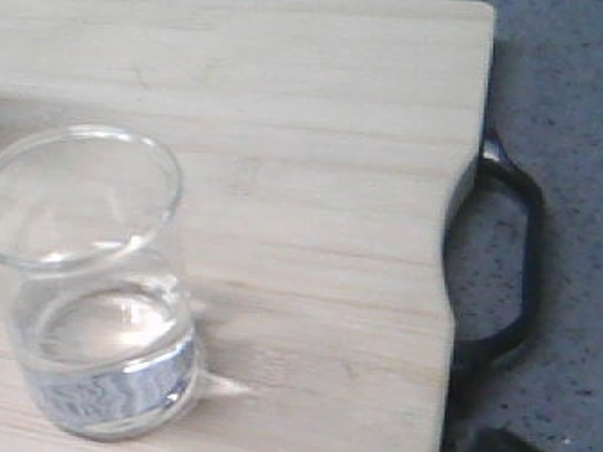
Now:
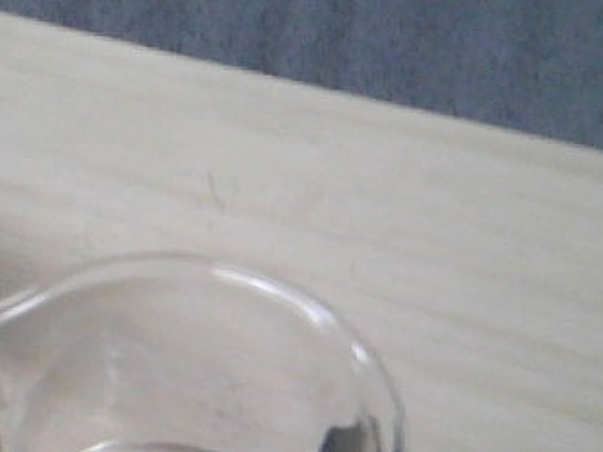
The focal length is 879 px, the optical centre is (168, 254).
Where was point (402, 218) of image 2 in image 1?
[276, 71]
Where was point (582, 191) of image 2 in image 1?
[407, 29]
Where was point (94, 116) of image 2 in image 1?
[44, 40]
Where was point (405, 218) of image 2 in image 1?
[278, 70]
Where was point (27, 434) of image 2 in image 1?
[24, 195]
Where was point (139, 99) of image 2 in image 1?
[77, 22]
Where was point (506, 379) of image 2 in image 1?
[344, 157]
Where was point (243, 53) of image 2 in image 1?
out of view
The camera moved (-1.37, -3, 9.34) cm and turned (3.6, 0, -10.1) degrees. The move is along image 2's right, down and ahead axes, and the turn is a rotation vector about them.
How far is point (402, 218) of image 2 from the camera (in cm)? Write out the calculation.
Same point in image 1: (276, 71)
Lens distortion: small
Without the rotation = (276, 71) rotated by (-3.6, 0, 10.1) degrees = (300, 149)
Disparity in x = 300 - 402 = -102 px
Pixels from centre = 300 - 168 = 132 px
Depth = (focal length · move right - pixels from centre · move ahead) / disparity = (879 · (-1.37) - 132 · 9.34) / (-102) = (-1204.23 - 1232.88) / (-102) = -2437.11 / (-102) = 23.9 cm
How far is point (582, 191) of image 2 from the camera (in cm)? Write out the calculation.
Same point in image 1: (407, 29)
Lens distortion: small
Without the rotation = (407, 29) rotated by (-3.6, 0, 10.1) degrees = (435, 131)
Disparity in x = 435 - 582 = -147 px
Pixels from centre = 435 - 168 = 267 px
Depth = (focal length · move right - pixels from centre · move ahead) / disparity = (879 · (-1.37) - 267 · 9.34) / (-147) = (-1204.23 - 2493.78) / (-147) = -3698.01 / (-147) = 25.2 cm
